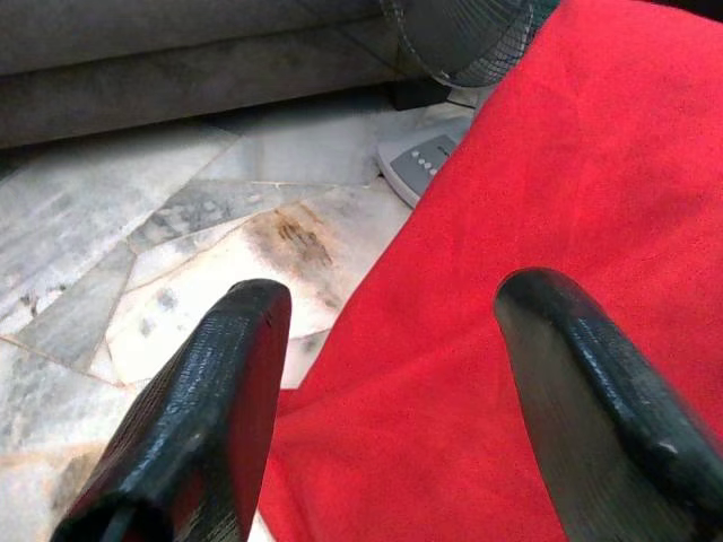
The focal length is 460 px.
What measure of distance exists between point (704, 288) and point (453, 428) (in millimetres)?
158

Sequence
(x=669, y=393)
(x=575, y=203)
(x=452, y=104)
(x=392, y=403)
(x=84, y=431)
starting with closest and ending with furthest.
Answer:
(x=669, y=393)
(x=575, y=203)
(x=392, y=403)
(x=84, y=431)
(x=452, y=104)

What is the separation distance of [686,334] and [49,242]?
0.79 m

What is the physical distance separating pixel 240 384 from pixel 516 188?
26.1 cm

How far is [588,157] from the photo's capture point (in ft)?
0.85

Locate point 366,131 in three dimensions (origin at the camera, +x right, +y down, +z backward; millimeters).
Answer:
(6, -264, -865)

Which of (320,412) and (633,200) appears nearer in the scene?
(633,200)

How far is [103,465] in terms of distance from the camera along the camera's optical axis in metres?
0.06

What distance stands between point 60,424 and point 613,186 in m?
0.61

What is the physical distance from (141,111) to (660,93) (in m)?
0.73

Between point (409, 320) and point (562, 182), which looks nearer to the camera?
point (562, 182)

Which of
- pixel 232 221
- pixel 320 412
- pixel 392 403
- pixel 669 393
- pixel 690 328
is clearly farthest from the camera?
pixel 232 221

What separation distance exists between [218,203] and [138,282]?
0.18 metres

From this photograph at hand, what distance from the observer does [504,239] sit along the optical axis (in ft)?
0.94

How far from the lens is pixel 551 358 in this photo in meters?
0.08

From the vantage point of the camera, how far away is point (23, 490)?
1.603ft

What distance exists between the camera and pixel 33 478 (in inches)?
19.53

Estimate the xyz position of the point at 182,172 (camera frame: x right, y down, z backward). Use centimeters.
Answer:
(-31.3, -17.1, -79.1)

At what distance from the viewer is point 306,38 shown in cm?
73.2

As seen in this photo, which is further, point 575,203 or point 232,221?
point 232,221

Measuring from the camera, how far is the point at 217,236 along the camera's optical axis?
708 mm

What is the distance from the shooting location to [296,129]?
2.830 ft

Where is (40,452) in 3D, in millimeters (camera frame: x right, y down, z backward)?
(-361, 203, -511)
